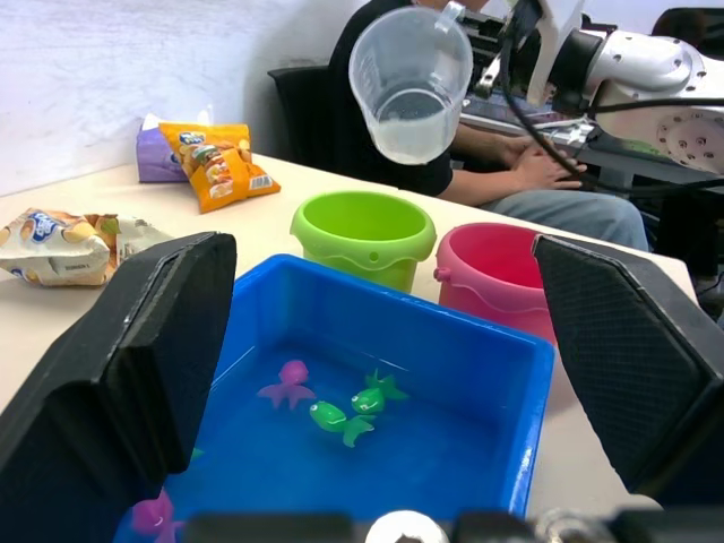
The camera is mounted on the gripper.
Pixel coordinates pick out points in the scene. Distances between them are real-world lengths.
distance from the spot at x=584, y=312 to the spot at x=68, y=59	74.3 cm
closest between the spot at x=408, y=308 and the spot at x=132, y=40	the spot at x=408, y=308
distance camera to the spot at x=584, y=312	7.9 cm
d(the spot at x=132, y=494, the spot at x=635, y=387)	7.7 cm
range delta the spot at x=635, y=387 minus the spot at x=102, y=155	-59.9 cm
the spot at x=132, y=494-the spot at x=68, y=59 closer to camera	the spot at x=132, y=494
